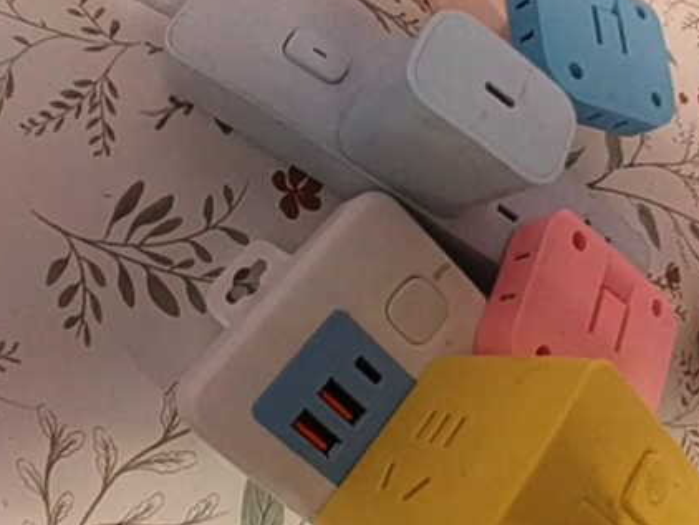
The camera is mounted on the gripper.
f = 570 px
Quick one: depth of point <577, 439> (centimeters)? Approximately 8.7cm.
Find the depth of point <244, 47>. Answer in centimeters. Approximately 13.9cm.
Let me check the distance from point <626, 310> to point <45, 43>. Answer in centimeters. Approximately 19.2cm.
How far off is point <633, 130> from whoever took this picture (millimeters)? Approximately 176mm.
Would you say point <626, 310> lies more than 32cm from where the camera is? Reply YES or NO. NO.
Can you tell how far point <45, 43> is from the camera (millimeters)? Approximately 146mm.
